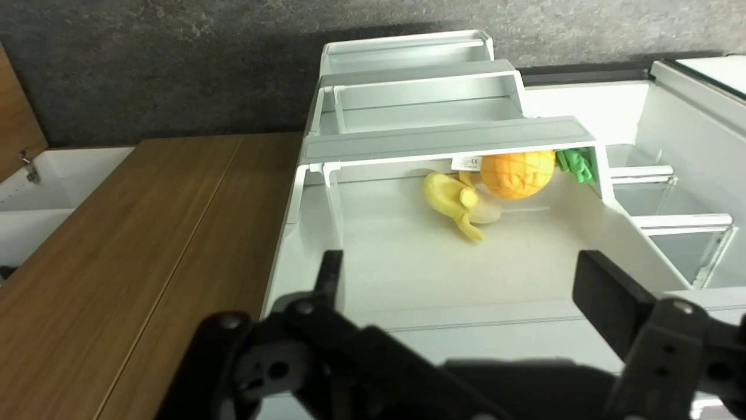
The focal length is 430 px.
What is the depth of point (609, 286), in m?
0.136
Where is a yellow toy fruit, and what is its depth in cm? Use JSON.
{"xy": [516, 172], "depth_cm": 56.7}
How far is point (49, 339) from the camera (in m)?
0.760
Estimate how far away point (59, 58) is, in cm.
149.0
